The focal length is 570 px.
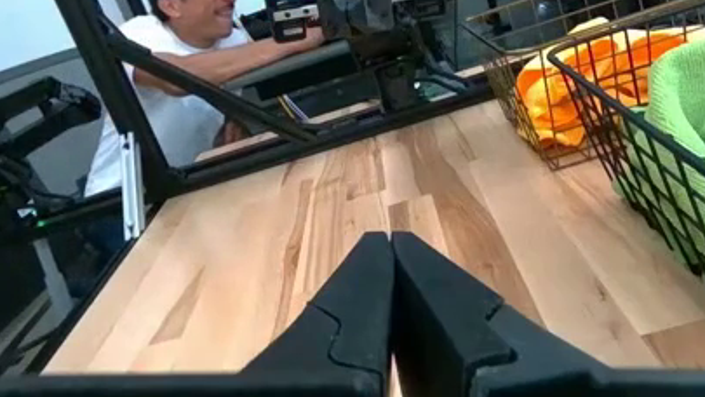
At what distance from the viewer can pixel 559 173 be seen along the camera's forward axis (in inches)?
20.55

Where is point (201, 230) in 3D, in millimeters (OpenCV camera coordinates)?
(-180, 38, 672)

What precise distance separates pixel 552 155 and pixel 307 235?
9.98 inches

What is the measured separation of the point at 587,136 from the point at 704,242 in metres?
0.26

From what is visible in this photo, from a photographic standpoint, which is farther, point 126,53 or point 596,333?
point 126,53

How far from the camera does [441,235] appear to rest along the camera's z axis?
491mm

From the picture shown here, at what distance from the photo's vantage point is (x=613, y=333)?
330mm

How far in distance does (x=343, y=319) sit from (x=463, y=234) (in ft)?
1.37

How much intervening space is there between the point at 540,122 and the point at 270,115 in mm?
397

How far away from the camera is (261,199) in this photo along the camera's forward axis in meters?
0.70

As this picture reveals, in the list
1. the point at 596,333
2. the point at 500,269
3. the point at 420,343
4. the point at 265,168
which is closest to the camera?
the point at 420,343

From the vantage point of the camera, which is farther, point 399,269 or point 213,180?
point 213,180

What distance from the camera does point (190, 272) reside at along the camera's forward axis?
578 mm

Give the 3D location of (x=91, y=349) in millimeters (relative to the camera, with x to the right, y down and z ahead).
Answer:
(-232, 133, 504)

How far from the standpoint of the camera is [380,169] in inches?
26.17

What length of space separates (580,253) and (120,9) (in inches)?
118.32

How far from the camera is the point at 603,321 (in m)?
0.34

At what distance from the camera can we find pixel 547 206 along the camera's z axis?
0.48 metres

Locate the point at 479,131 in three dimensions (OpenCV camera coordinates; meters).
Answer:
(0.150, -0.080, 0.673)

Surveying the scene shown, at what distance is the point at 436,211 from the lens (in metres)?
0.53

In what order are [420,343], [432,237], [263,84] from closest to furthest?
[420,343] < [432,237] < [263,84]

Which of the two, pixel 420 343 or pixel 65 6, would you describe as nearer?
pixel 420 343

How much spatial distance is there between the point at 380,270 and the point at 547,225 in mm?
394
